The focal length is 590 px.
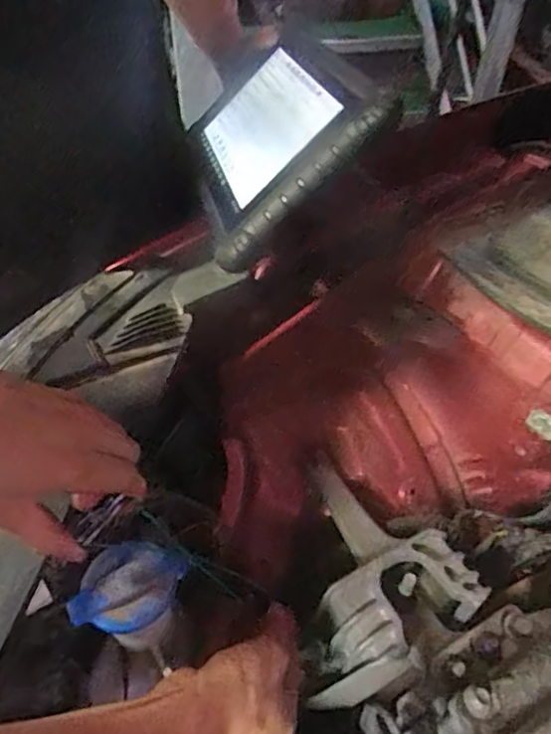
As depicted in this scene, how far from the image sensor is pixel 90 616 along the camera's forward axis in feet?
1.266

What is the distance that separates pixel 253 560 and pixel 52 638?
192 mm

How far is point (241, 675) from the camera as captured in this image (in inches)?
14.93

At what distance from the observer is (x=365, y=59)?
367 millimetres

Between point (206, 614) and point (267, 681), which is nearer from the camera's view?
point (267, 681)

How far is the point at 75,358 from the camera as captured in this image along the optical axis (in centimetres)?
45.0

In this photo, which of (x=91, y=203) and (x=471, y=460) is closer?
(x=91, y=203)

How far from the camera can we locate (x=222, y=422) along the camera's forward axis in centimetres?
56.9

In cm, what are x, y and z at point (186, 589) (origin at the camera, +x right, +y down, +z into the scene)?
(-8.6, 21.5, 56.8)

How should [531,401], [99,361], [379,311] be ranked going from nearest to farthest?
1. [99,361]
2. [531,401]
3. [379,311]

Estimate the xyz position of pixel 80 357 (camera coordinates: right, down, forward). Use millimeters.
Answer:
(-150, -7, 451)

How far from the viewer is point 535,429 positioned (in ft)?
1.785

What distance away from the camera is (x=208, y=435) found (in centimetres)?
57.3

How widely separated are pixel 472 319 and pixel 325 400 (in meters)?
0.163

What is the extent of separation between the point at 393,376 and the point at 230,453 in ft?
0.615

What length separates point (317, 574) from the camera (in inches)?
23.30

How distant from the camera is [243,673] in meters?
0.380

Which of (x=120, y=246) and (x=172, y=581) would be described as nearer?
(x=172, y=581)

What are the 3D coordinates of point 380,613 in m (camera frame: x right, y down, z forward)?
(0.085, 0.199, 0.473)

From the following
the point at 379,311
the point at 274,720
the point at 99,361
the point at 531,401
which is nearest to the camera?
the point at 274,720

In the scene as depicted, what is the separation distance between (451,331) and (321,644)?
0.320 meters

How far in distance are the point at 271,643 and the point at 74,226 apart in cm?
39.6

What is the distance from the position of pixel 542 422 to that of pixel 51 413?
425 mm
